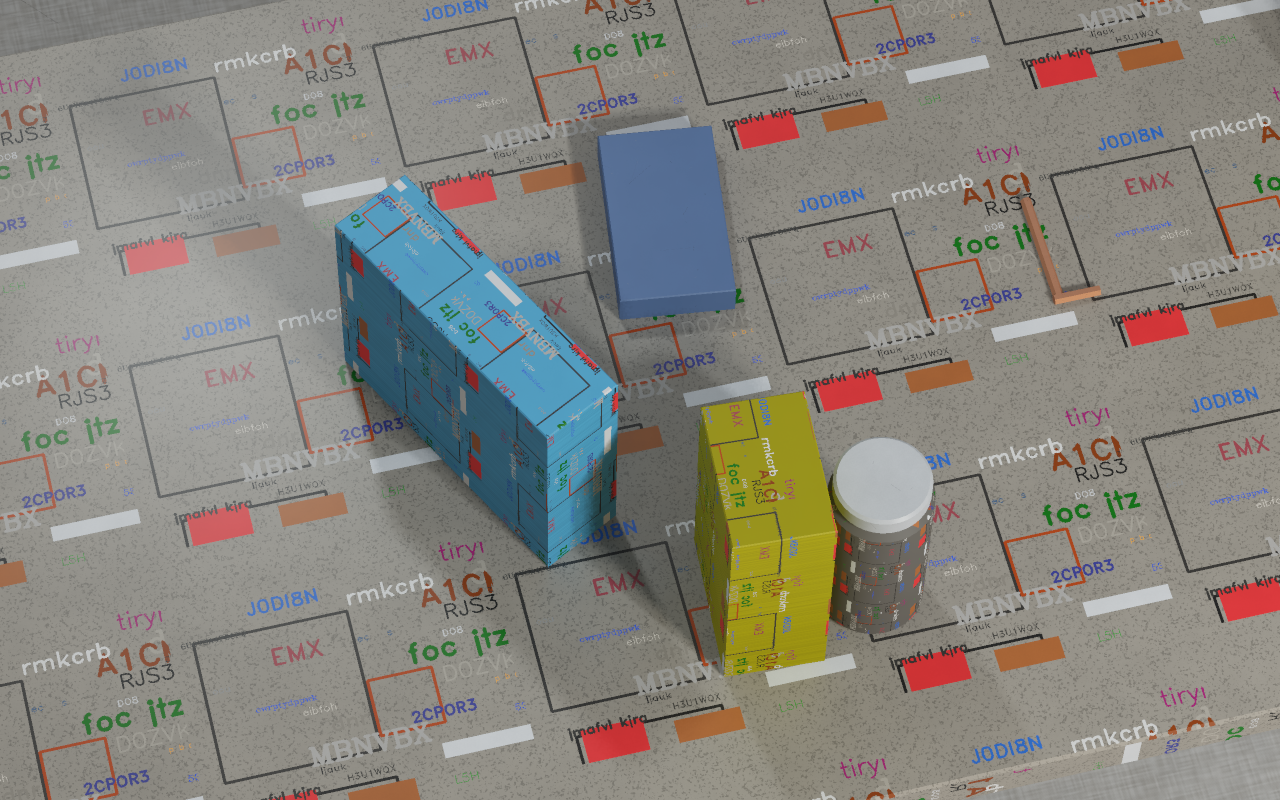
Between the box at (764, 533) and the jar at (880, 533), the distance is 0.3 feet.
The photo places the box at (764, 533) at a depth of 9.4 feet.
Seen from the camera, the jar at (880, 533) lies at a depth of 9.5 feet.
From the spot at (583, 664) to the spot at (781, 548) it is 0.6 feet.
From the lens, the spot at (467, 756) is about 9.7 feet away.
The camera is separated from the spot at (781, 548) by 9.4 feet.
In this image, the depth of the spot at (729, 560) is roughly 9.4 feet.
